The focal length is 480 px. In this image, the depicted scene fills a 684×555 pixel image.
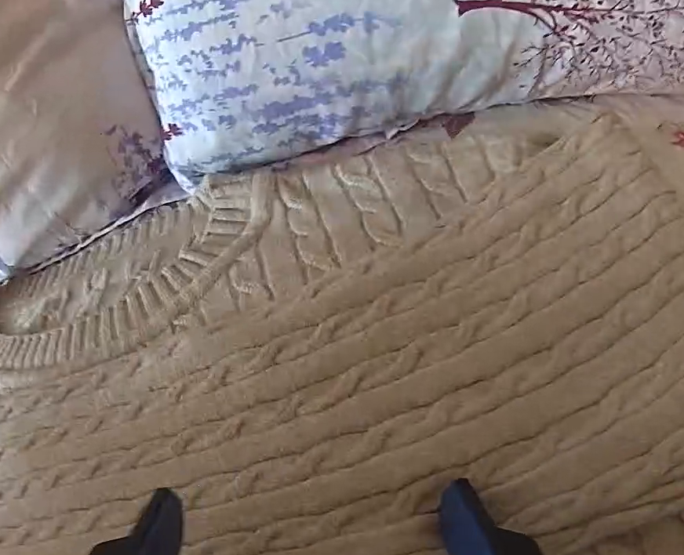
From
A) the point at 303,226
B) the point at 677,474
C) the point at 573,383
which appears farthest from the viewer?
the point at 303,226

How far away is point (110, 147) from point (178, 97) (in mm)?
50

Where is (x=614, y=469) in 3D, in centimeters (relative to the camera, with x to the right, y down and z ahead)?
(6.5, 4.2, 9.4)

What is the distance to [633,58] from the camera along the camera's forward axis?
0.561 ft

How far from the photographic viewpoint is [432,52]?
0.180 m

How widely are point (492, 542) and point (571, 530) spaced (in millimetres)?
27

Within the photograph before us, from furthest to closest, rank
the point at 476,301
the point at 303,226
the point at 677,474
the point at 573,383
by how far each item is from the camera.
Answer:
the point at 303,226
the point at 476,301
the point at 573,383
the point at 677,474

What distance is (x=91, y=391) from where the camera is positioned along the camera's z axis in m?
0.157

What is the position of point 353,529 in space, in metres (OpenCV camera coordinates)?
(0.003, 0.061, 0.106)

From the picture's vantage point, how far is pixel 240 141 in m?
0.208

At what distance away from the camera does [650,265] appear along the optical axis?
0.124m

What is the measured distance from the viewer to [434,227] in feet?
0.555

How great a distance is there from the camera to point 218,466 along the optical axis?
4.95 inches

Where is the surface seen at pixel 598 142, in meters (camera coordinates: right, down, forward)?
(0.096, -0.055, 0.160)

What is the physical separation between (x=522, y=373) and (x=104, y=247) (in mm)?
207

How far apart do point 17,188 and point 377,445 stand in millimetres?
214

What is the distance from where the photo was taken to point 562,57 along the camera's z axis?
0.586 feet

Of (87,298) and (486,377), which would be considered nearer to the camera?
(486,377)

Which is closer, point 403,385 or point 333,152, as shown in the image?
point 403,385

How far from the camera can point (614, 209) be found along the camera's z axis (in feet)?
0.469

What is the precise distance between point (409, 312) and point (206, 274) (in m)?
0.084

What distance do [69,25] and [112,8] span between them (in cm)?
2.3
